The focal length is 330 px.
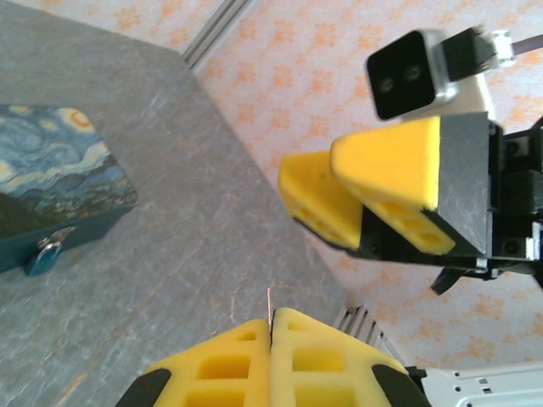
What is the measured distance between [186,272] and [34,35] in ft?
1.352

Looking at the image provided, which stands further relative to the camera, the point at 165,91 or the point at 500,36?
the point at 165,91

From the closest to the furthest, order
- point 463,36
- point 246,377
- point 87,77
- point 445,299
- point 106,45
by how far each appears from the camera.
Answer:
point 246,377 → point 463,36 → point 87,77 → point 106,45 → point 445,299

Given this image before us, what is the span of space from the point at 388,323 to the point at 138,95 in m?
0.698

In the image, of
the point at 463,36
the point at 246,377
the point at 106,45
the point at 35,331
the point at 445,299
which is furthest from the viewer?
the point at 445,299

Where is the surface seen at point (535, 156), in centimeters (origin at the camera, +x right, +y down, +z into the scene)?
(11.7, -2.1, 14.5)

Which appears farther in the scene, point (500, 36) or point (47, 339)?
point (47, 339)

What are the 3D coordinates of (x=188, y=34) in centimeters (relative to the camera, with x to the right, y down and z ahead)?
(-18.5, -40.0, 78.0)

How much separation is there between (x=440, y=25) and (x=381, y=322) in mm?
615

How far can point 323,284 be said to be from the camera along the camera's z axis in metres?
0.689

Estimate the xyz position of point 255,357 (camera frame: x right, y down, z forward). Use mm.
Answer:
(-2, 31, 68)

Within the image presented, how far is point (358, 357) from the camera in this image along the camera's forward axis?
0.064 m

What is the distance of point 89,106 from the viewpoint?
0.484 metres

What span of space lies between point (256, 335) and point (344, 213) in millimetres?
110

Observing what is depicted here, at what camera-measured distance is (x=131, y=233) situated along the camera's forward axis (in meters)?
0.415

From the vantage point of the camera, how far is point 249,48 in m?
0.776

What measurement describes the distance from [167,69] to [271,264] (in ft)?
1.548

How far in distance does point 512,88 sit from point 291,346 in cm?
67.2

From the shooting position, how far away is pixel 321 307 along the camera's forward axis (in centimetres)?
63.3

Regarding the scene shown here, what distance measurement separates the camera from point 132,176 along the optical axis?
1.539 feet

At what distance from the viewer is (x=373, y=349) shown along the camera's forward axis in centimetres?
6.7

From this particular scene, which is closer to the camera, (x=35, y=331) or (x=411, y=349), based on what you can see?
(x=35, y=331)

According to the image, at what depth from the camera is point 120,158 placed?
0.470 meters
